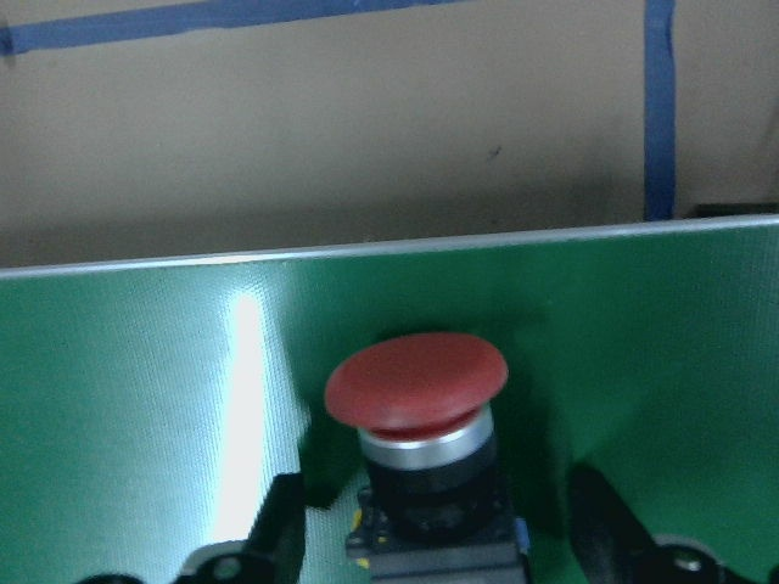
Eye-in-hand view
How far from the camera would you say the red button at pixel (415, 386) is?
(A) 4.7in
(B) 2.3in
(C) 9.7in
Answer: (A)
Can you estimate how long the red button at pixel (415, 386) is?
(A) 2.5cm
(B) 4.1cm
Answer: (B)
